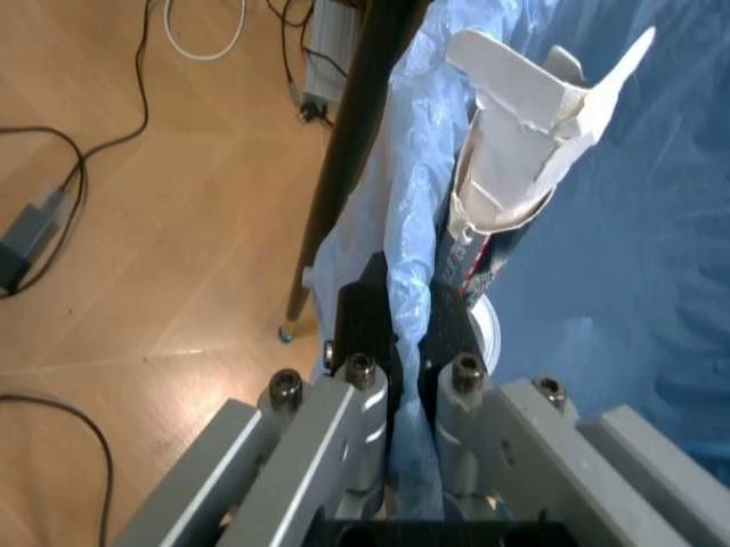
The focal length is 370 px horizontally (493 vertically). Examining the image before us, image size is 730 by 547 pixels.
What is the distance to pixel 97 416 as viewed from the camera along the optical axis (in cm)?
71.0

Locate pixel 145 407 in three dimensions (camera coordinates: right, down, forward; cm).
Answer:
(-43.3, 19.6, 73.3)

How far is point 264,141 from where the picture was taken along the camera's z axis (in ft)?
3.054

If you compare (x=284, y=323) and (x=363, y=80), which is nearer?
(x=363, y=80)

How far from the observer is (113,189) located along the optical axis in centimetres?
81.4

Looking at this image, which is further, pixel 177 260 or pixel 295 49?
pixel 295 49

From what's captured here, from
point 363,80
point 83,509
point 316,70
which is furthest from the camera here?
point 316,70

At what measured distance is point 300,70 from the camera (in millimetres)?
1007

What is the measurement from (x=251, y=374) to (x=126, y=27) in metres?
0.721

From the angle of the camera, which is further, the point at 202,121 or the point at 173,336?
the point at 202,121

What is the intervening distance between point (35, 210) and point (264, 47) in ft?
1.953

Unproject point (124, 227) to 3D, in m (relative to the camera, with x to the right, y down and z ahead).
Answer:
(-0.519, -0.080, 0.802)

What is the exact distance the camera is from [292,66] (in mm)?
1004

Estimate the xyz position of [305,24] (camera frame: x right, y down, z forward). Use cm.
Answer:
(-16.4, -53.7, 104.6)

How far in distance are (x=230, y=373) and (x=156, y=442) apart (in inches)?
6.56

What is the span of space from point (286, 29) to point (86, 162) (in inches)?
22.09

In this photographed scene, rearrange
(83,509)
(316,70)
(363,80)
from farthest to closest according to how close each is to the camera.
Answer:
(316,70) > (83,509) > (363,80)

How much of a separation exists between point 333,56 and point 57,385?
0.838 m

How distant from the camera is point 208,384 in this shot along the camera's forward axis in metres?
0.769

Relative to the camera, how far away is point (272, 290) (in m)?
0.848

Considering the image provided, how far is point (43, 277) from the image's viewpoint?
743mm

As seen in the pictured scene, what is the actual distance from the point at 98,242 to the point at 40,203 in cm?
12.8

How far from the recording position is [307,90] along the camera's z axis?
37.28 inches
